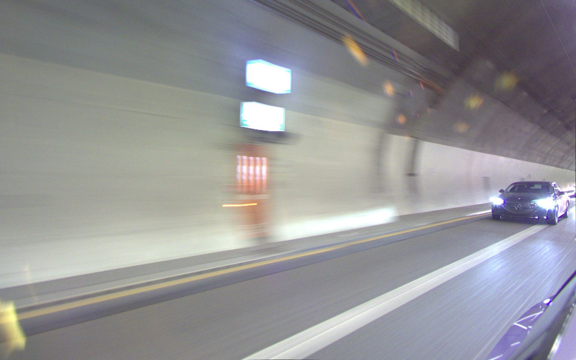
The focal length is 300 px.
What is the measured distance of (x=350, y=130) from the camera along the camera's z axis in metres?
8.71

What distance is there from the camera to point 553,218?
10.2 m

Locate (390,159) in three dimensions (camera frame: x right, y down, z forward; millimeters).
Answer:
(4044, -635, 11318)

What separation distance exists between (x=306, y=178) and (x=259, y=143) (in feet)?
5.48

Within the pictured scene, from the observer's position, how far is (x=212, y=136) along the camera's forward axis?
5.97 m

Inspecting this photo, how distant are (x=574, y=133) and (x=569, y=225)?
2705 cm

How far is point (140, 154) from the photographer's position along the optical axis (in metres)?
5.13

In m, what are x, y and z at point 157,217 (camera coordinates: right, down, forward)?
(-2.20, 0.69, 5.19)

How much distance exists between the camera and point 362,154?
924 centimetres

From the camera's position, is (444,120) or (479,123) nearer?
(444,120)

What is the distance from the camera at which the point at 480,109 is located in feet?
47.7

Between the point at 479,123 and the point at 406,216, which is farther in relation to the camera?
the point at 479,123

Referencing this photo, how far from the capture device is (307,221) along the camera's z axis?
7.38m

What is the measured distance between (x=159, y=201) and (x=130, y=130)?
4.08ft

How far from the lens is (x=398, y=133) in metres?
11.3

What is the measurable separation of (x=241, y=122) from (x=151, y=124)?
6.01 feet

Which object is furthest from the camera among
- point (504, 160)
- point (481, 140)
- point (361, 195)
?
point (504, 160)

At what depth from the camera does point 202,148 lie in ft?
19.2

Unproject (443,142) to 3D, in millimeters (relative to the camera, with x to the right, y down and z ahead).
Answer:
(7464, -1549, 13956)

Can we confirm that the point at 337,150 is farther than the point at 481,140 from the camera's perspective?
No

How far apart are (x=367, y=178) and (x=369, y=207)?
88 centimetres

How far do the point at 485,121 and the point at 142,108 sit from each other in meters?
16.9

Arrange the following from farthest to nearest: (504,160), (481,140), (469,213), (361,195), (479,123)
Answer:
1. (504,160)
2. (481,140)
3. (479,123)
4. (469,213)
5. (361,195)
